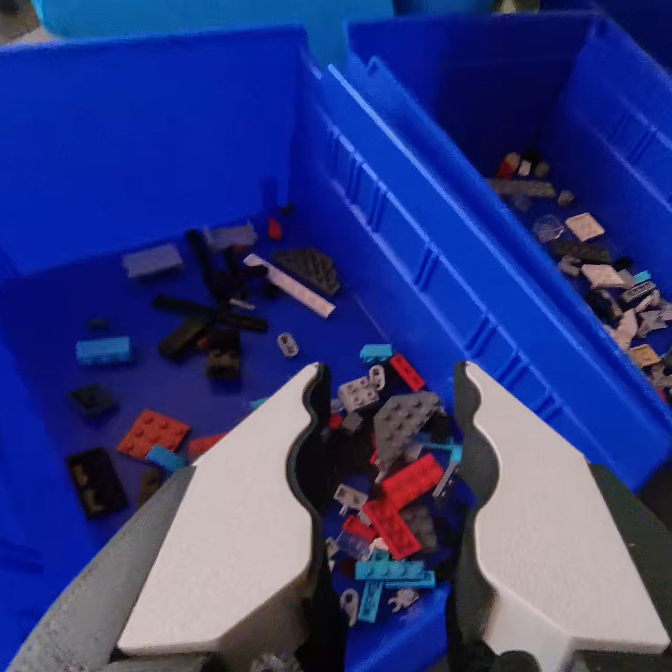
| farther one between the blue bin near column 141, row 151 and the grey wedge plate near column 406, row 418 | The blue bin |
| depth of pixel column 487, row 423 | 0.100 metres |
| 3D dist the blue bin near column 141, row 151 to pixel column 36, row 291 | 0.096 metres |
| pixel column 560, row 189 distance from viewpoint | 0.414 metres |
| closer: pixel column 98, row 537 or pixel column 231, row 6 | Pixel column 98, row 537 |
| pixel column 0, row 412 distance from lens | 0.209 metres |
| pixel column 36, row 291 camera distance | 0.290 metres |
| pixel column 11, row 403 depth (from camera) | 0.226 metres |
